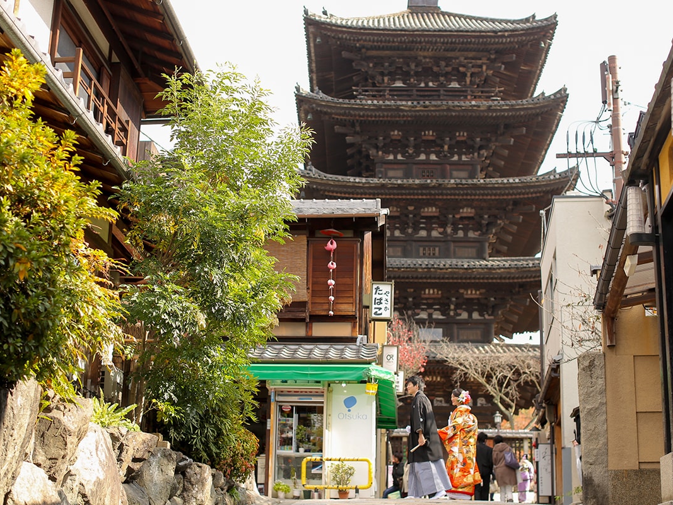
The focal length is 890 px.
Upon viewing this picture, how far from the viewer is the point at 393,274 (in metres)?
29.6

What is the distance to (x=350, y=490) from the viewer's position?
634 inches

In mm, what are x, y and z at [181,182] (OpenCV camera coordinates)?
(-1920, -874, 11119)

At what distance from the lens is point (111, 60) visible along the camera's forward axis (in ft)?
47.4

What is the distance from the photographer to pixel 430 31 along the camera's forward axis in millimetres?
32354

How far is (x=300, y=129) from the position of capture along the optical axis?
12.2 metres

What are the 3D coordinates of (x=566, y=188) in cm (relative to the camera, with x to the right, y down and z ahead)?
(798, -222, 3086)

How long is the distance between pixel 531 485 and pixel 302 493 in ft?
49.4

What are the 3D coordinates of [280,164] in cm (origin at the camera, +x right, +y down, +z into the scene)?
(-73, -115, 1169)

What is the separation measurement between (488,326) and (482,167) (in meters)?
6.32

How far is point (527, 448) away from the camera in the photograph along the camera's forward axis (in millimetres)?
30987

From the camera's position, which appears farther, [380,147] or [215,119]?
[380,147]

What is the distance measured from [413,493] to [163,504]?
4.87 m

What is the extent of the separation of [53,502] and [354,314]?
1182 centimetres

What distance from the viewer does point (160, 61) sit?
1521 cm

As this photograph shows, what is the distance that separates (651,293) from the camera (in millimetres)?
9345

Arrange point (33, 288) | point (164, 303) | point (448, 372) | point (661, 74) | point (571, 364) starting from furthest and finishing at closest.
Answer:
point (448, 372)
point (571, 364)
point (164, 303)
point (661, 74)
point (33, 288)

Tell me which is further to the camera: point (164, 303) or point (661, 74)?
point (164, 303)

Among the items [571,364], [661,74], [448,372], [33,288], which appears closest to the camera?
[33,288]

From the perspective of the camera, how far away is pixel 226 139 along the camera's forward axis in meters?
11.4

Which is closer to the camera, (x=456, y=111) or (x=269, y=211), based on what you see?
(x=269, y=211)

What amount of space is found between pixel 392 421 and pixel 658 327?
13.9 meters

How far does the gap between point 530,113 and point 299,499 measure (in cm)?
1897
